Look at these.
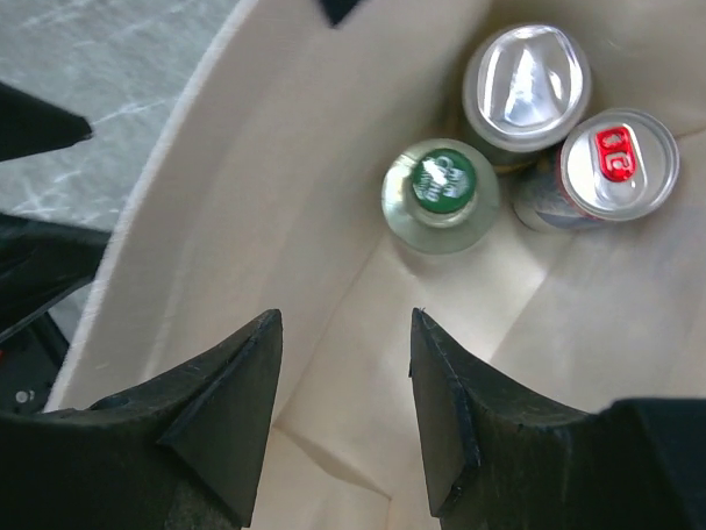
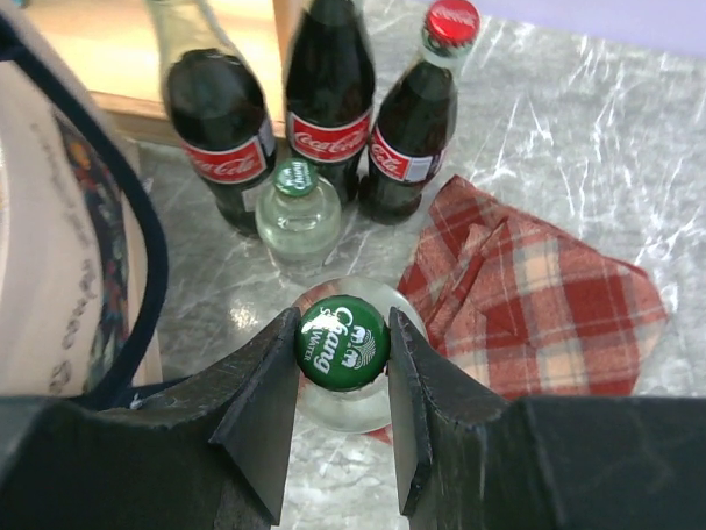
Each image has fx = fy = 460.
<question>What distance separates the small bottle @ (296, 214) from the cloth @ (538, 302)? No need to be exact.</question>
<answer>roughly 241 mm</answer>
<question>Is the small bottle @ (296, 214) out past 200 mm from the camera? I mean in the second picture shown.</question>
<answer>yes</answer>
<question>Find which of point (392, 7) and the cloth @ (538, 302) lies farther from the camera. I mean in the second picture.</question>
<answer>Point (392, 7) is the farther one.</answer>
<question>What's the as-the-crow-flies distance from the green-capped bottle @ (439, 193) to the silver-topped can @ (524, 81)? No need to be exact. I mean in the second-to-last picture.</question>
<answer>67 mm or so.</answer>
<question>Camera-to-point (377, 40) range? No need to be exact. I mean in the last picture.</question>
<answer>Approximately 508 mm.</answer>
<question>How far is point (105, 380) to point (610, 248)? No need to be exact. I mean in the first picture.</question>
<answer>roughly 278 mm</answer>
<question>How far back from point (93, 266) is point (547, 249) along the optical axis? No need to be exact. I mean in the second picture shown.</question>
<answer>178 mm more distance.</answer>
